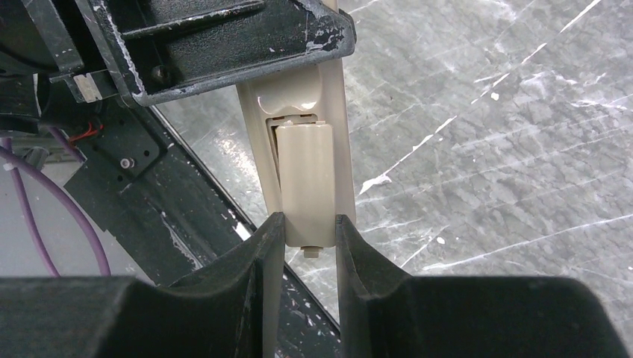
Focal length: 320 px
### Determine the distance from the spot at (58, 330) to the spot at (476, 95). (Unit: centimeters) Leave out the unit.
32.5

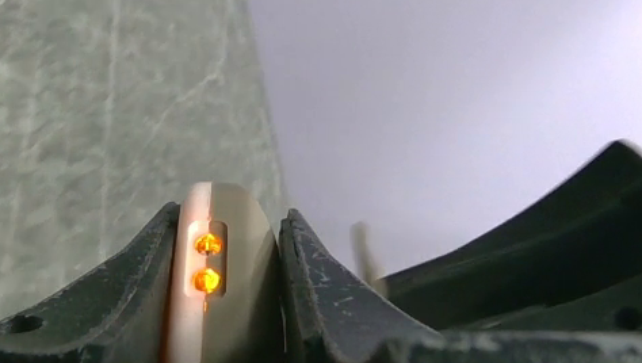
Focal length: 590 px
### Determine the distance from the spot at (631, 95) to the spot at (508, 64). (Unit: centimeters) Leave out the unit.
15.4

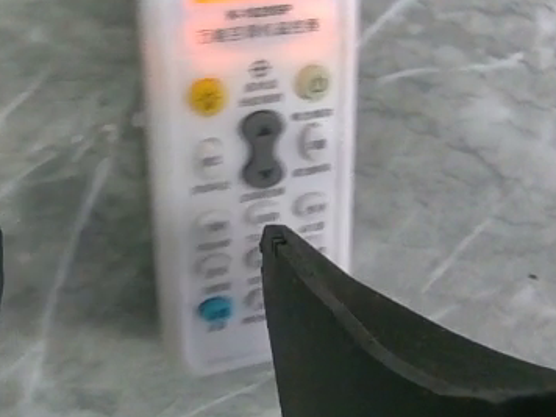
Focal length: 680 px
### Determine the distance from the spot at (57, 411) to the spot at (449, 399). (Unit: centimeters) Leave out the unit.
15.4

